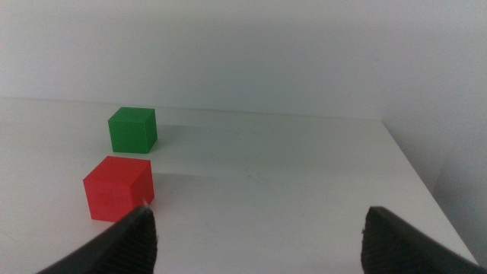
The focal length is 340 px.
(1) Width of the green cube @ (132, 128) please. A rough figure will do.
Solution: 7 centimetres.
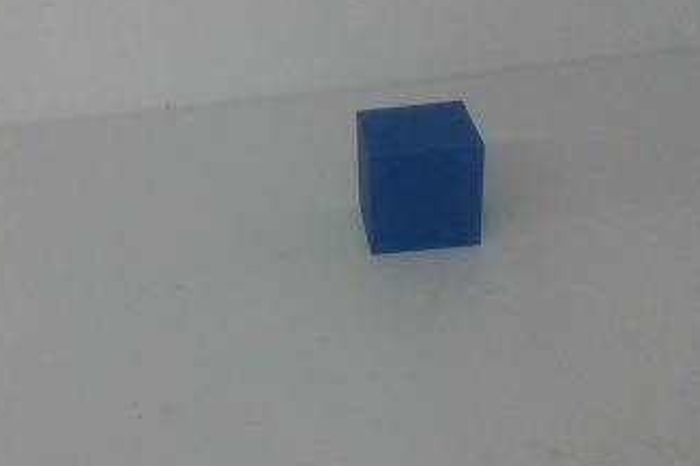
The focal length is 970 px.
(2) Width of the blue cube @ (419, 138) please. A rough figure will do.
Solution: 5 centimetres.
